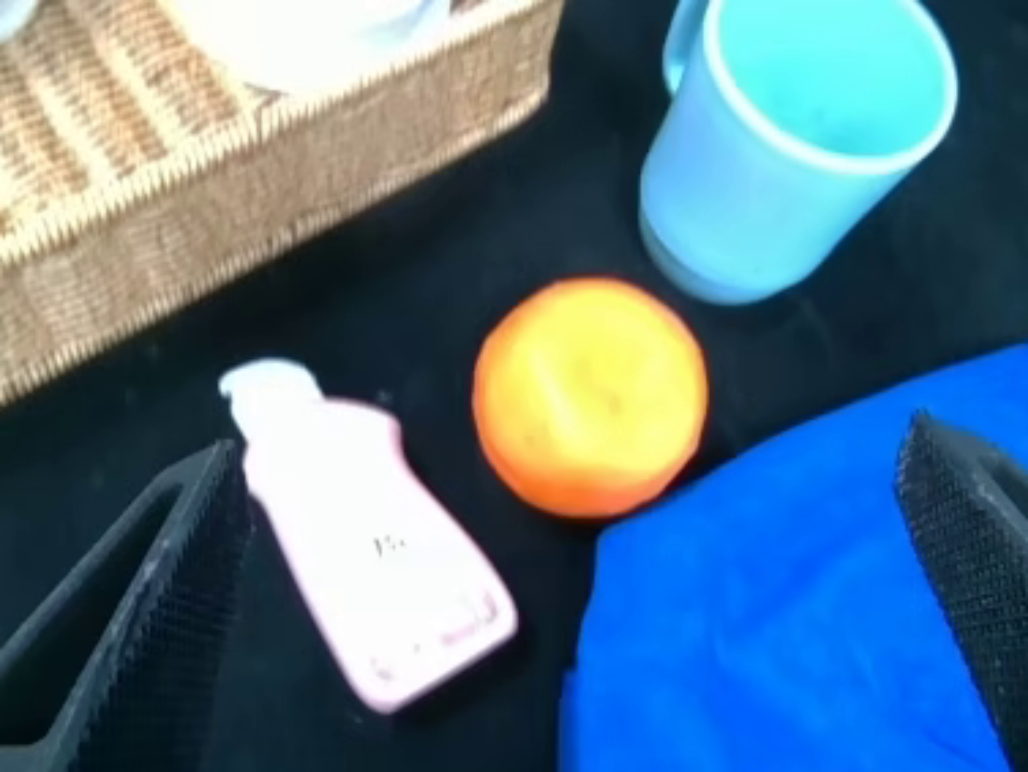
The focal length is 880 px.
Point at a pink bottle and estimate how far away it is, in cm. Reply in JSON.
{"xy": [404, 596], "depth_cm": 25.4}
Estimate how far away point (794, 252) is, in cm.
29.6
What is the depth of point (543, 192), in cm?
33.7
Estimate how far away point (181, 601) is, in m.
0.096
